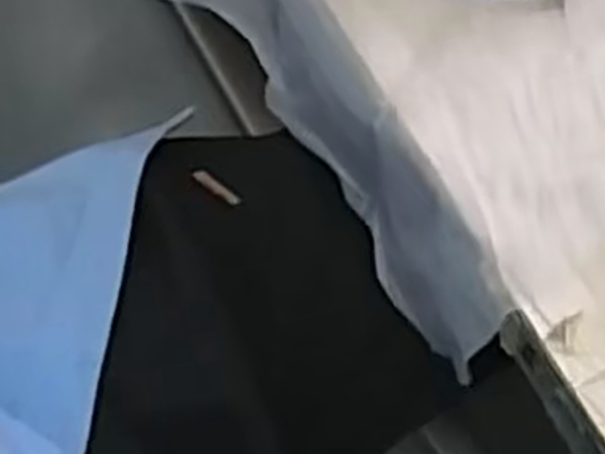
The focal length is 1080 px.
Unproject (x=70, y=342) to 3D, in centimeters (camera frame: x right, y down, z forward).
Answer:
(-8.8, 4.4, 43.1)

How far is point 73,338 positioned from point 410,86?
164 millimetres

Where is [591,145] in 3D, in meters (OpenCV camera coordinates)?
(0.097, -0.027, 0.354)

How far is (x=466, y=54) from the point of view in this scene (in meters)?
0.378

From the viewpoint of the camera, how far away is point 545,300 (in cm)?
35.3

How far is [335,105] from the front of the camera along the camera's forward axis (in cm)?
41.2

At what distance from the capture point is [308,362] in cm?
50.3

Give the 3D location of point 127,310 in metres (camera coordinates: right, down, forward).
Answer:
(-0.069, 0.033, 0.445)

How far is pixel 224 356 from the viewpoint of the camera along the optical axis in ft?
1.515

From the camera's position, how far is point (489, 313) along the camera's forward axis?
0.366m

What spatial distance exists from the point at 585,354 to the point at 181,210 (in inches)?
8.22

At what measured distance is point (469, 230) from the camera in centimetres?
36.6

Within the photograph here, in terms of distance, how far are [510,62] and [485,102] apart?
0.055 feet

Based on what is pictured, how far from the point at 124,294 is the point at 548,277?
0.590 feet

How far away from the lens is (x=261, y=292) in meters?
0.477

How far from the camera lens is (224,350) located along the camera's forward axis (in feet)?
1.519

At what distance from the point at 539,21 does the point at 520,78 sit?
0.096 ft

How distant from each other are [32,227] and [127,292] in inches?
2.13
